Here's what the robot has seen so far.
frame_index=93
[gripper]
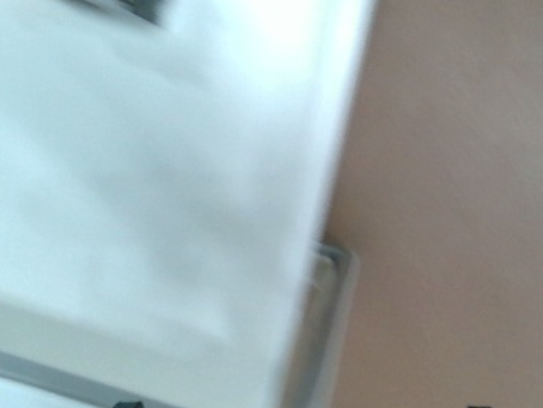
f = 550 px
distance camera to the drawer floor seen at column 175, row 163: 24 cm
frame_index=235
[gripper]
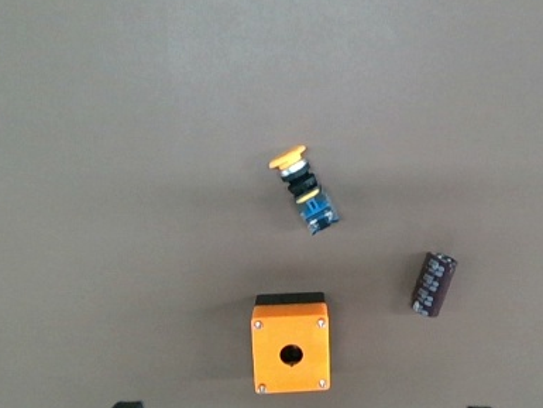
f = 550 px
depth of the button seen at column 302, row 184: 52 cm
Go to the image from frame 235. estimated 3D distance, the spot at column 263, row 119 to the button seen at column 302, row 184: 7 cm
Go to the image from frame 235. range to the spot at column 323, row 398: 59 cm
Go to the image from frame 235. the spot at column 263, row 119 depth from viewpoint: 53 cm
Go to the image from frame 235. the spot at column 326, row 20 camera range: 51 cm
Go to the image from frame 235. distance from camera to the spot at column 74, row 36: 53 cm
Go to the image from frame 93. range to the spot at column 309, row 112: 23 cm
